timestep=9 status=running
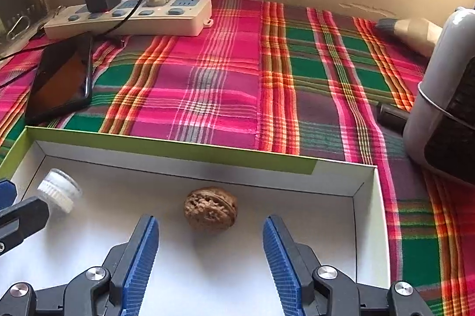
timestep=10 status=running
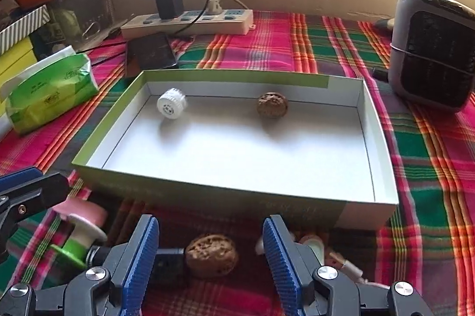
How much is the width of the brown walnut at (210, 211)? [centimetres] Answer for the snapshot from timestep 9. approximately 2.8 cm
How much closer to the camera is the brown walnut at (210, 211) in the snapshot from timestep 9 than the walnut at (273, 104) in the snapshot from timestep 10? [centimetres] 10.1 cm
